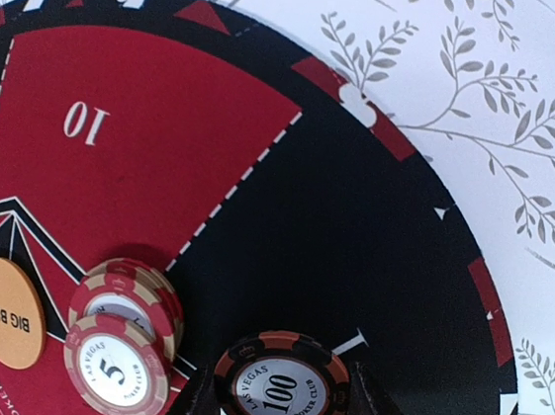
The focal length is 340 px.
Along the viewing direction, how far away is point 413,409?
1) 19.8 centimetres
2) 14.0 centimetres
3) 9.9 centimetres
3) 9.9 centimetres
For this image, determine the depth of point 332,363.
1) 14.1 centimetres
2) 8.1 centimetres
2) 8.1 centimetres
Depth to point 89,145, please.
1) 5.7 centimetres
2) 10.6 centimetres
2) 10.6 centimetres
